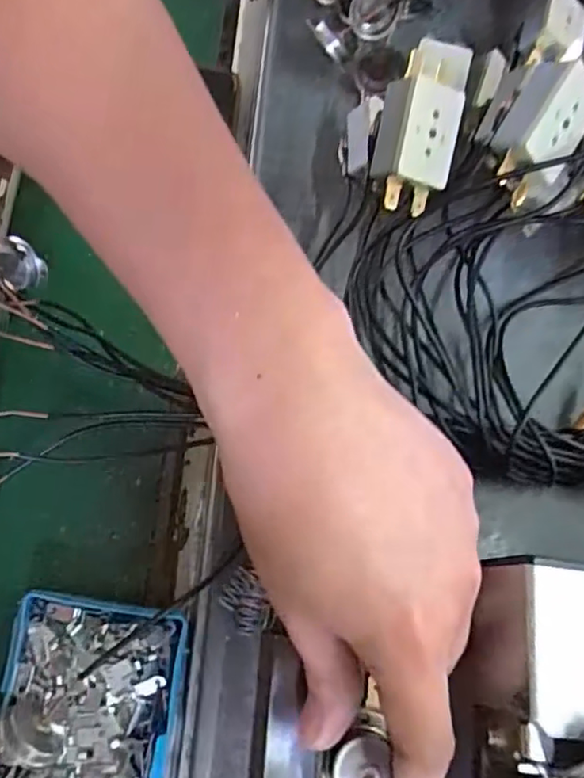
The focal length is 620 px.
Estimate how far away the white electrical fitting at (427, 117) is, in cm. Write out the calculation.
Edges: (433, 39), (392, 211)
Physical span ≈ 7.3 cm
Span in the image = sqrt((433 - 392)^2 + (211 - 39)^2) = 177 px
Distance from the camera = focal length * physical span / span in the image = 620 * 7.3 / 177 = 25.6 cm
